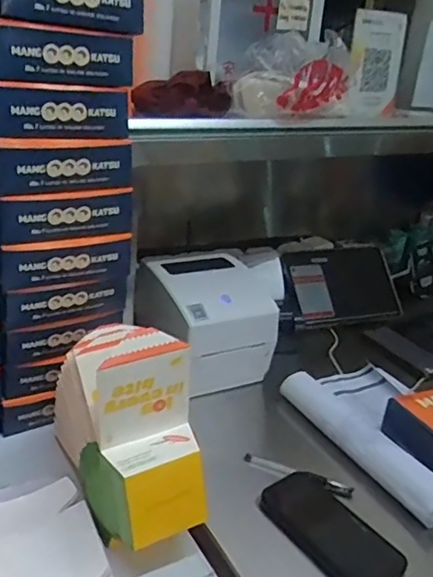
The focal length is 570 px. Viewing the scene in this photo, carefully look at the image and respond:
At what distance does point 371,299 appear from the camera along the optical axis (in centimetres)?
136.1

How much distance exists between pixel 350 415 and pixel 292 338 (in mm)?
242

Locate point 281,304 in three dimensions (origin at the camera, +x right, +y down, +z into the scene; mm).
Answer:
(129, 30, 1142)

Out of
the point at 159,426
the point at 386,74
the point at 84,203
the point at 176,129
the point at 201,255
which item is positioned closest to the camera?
the point at 159,426

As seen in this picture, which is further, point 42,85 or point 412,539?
point 412,539

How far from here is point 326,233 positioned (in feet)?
6.391

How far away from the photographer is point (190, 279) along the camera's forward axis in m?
0.909

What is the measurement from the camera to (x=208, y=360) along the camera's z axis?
0.903 m

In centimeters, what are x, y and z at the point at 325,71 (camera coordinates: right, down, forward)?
(18.8, -37.4, 96.4)

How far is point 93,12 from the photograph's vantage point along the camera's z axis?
0.658m

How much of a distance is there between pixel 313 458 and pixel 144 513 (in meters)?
0.372

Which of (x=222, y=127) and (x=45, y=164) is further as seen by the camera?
(x=222, y=127)

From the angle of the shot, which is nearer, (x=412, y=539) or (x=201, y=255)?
(x=412, y=539)

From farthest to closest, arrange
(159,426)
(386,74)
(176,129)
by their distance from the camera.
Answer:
1. (386,74)
2. (176,129)
3. (159,426)

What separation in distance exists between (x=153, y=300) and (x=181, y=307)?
0.235ft

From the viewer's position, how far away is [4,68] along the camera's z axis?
2.066ft

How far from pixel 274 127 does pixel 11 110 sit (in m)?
0.440

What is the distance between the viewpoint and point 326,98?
1.009 meters

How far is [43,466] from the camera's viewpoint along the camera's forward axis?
0.780 metres

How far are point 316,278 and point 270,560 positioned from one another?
0.634 metres

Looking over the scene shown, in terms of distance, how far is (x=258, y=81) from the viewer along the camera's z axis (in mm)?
1012

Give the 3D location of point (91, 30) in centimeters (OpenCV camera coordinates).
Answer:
(-15.2, -31.3, 66.4)

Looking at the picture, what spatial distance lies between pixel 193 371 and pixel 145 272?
0.192 m
